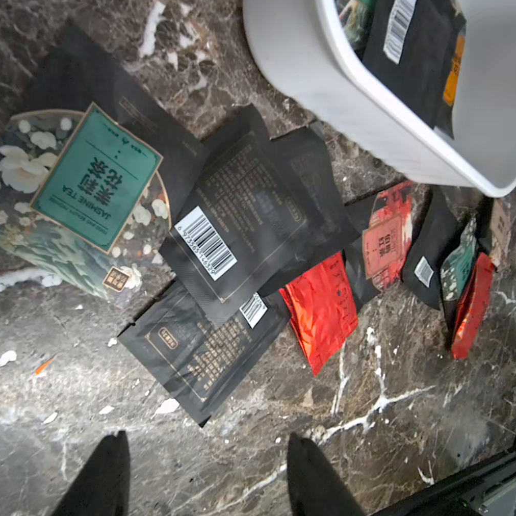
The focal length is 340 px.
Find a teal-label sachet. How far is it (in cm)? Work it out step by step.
Pixel: (97, 174)
Opposite edges: (19, 277), (156, 101)
Apparent span = sqrt((156 - 19)^2 + (277 - 101)^2) = 223 px
Real span ≈ 9.5 cm
Depth = focal length * real span / apparent span = 340 * 9.5 / 223 = 14.5 cm
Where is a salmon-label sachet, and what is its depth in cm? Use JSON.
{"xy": [384, 243], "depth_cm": 27.2}
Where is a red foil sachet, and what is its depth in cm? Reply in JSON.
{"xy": [321, 309], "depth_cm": 23.0}
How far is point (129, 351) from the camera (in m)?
0.173
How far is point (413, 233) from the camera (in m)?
0.301
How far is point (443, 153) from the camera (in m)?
0.188
